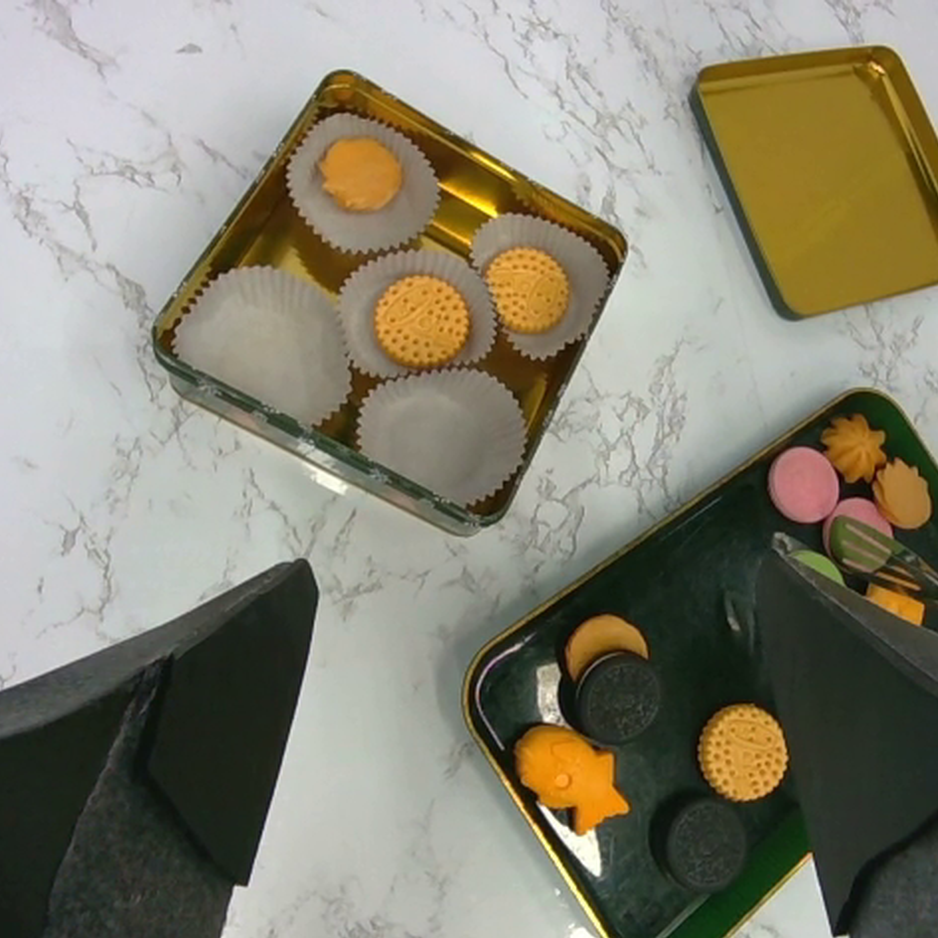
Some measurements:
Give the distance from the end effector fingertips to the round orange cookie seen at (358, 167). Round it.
32 centimetres
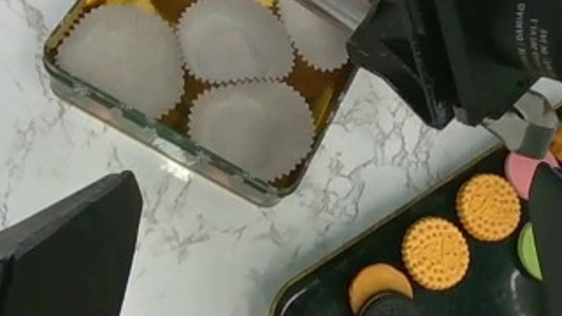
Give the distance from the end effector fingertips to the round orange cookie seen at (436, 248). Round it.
34 centimetres
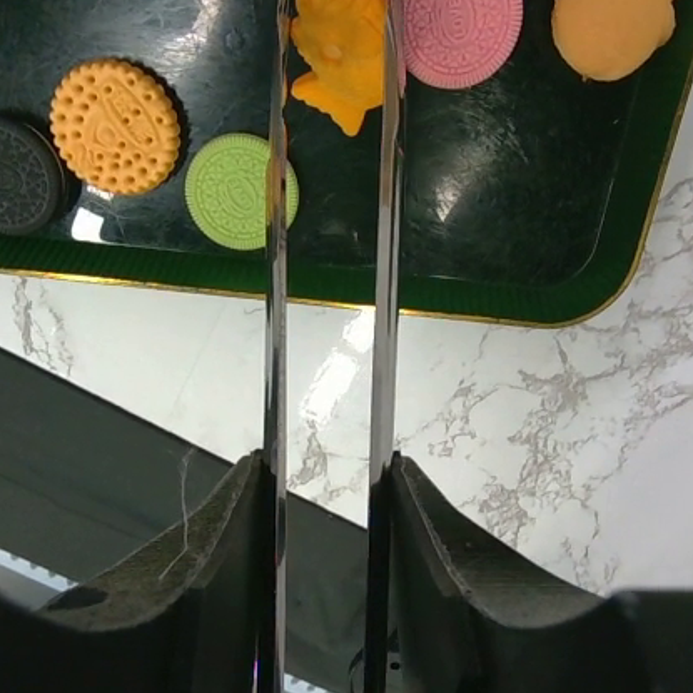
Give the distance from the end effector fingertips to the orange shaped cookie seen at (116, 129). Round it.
17 centimetres
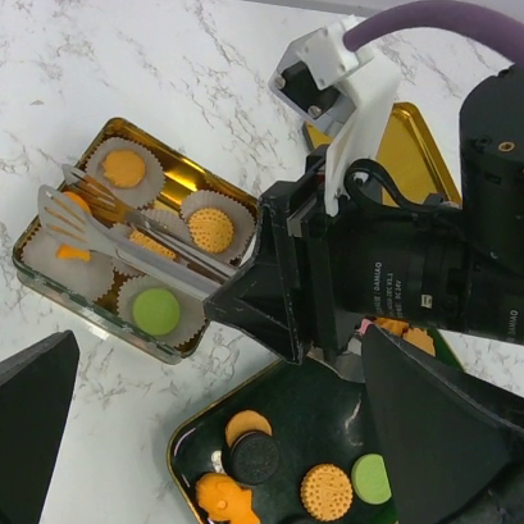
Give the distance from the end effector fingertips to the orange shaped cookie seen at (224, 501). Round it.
32 centimetres
